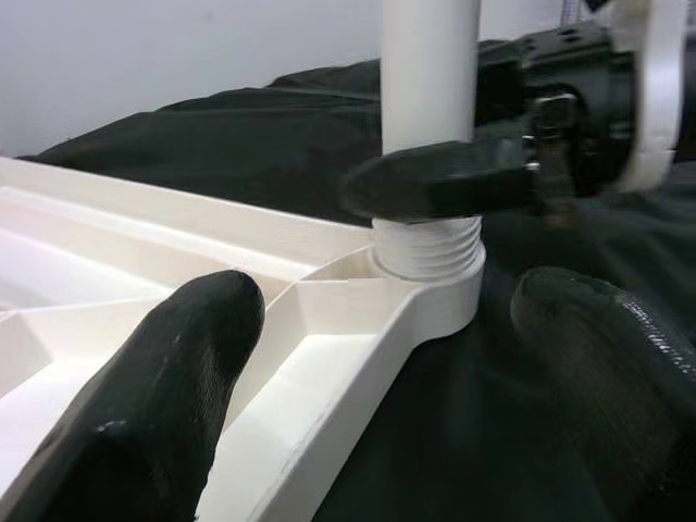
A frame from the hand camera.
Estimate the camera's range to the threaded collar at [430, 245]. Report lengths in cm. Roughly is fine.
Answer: 18
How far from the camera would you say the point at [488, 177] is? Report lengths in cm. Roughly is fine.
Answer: 14
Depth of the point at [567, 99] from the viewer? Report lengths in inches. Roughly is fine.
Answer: 5
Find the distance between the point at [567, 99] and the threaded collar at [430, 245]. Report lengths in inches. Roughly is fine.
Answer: 3
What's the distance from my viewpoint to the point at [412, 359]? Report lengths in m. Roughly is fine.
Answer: 0.21
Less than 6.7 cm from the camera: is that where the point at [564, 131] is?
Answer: No.
